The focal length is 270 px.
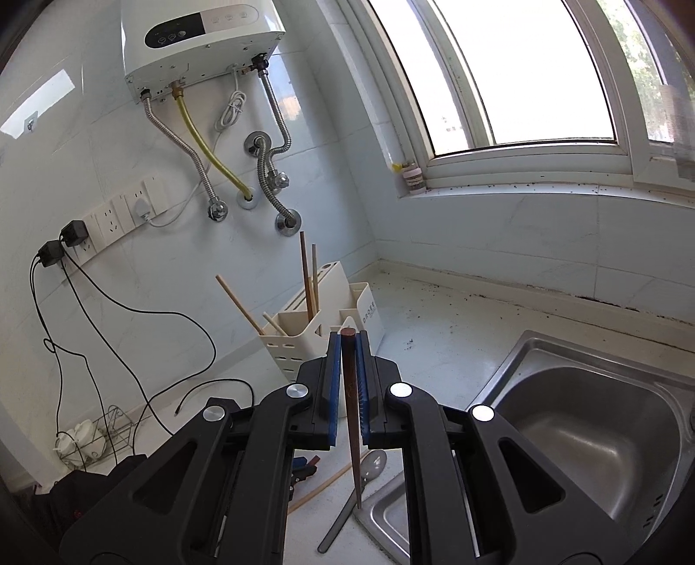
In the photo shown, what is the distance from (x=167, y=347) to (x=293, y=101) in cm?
69.2

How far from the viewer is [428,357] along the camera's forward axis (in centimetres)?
42.6

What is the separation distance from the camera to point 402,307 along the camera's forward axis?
1.954 feet

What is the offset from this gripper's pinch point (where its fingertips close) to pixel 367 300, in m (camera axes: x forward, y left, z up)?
(0.340, -0.037, -0.007)

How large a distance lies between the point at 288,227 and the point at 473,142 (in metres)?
0.469

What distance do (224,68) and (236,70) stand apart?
1.21 inches

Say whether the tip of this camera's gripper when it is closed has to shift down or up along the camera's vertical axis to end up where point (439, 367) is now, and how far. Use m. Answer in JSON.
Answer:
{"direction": "down", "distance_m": 0.112}

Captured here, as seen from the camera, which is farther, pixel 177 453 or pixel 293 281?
pixel 293 281

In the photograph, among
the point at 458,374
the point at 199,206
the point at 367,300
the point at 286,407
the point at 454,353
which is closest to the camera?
the point at 286,407

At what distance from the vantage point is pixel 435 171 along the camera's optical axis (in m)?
0.563

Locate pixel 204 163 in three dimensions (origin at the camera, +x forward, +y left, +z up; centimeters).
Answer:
(49.0, 30.9, 24.6)

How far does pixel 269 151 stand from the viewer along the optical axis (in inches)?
21.26

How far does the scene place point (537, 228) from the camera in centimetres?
35.6

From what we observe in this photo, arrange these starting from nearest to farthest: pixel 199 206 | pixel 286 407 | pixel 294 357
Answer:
pixel 286 407, pixel 294 357, pixel 199 206

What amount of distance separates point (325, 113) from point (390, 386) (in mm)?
729

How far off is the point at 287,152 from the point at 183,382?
632 millimetres

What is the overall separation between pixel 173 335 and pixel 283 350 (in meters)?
0.383

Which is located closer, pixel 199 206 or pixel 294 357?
pixel 294 357

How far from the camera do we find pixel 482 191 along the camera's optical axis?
436mm

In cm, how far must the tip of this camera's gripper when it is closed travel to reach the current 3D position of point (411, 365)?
33.6

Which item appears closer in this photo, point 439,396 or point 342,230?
point 439,396

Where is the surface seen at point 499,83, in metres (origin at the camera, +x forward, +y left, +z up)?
(0.361, -0.305, 0.380)

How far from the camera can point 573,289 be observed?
33.5 centimetres

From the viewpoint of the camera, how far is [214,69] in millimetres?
414

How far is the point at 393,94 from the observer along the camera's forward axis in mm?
523

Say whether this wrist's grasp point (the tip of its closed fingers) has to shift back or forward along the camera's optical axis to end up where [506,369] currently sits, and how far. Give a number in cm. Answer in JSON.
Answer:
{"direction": "forward", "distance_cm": 19.6}

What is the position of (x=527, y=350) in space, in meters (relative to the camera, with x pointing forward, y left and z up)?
(0.344, -0.293, -0.120)
